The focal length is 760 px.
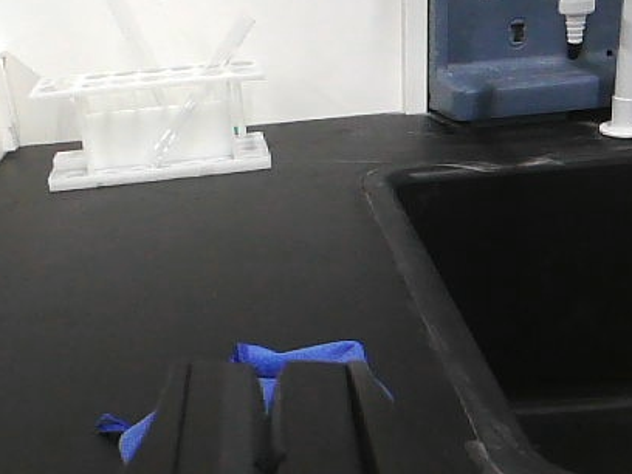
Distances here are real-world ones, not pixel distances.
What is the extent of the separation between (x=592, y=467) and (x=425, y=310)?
388 millimetres

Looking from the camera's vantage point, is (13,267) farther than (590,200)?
No

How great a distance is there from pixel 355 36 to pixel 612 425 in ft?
1.605

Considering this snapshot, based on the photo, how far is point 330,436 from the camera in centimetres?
10.1

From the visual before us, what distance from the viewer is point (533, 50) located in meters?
0.858

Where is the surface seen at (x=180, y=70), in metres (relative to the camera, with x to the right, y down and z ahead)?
(-0.132, -0.164, 0.747)

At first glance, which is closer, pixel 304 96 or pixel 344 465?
pixel 344 465

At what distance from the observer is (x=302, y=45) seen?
863 mm

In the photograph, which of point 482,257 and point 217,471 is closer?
point 217,471

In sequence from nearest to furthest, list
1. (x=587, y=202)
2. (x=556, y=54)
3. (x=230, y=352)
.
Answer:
(x=230, y=352) → (x=587, y=202) → (x=556, y=54)

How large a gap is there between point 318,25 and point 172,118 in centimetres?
21.9

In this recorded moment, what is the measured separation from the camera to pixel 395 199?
0.660 metres

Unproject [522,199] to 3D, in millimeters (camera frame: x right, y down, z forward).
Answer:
(191, -35, 728)

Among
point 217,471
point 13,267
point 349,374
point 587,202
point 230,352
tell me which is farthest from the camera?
point 587,202

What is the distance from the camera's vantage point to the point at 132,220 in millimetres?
652

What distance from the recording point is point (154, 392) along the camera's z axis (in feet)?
1.401

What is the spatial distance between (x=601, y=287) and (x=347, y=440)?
725 mm

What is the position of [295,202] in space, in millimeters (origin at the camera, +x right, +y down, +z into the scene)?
(-18, -30, 671)

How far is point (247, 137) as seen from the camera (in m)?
0.778

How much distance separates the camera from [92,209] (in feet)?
2.224

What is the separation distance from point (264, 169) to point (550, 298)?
1.002 feet

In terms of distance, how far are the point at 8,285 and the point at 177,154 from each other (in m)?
0.247

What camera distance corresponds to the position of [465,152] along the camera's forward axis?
0.759 m
